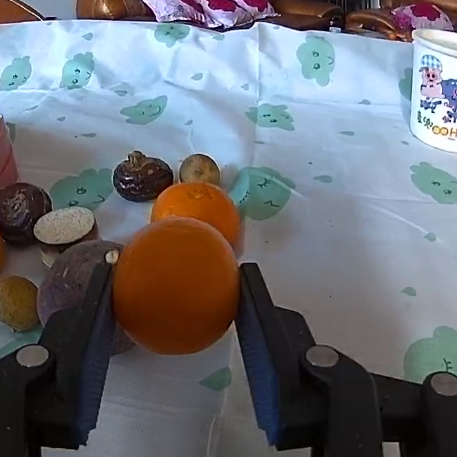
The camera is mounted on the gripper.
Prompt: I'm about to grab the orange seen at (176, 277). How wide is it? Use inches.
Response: 1.3 inches

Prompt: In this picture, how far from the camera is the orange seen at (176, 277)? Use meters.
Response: 0.101 meters

